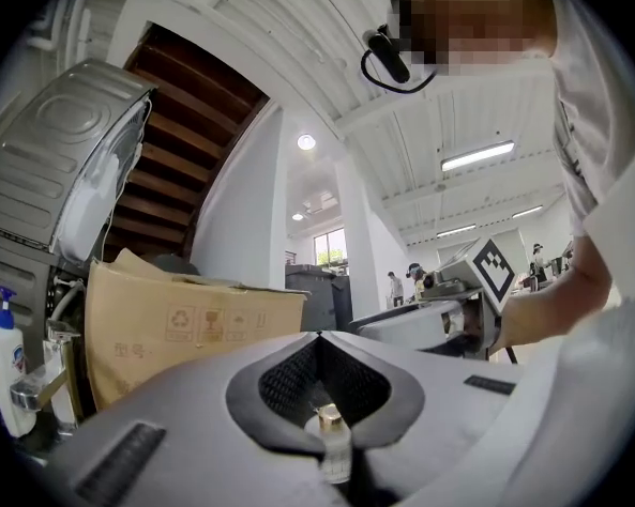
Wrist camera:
**In this image, which is closer: point x=235, y=142 or point x=301, y=236?**
point x=235, y=142

**How long would a straight line from point x=318, y=114 to point x=411, y=187 be in m? Number only.**
2.29

**Let me check the distance from point x=419, y=258 to point x=235, y=142. (in m) Number only.**
5.96

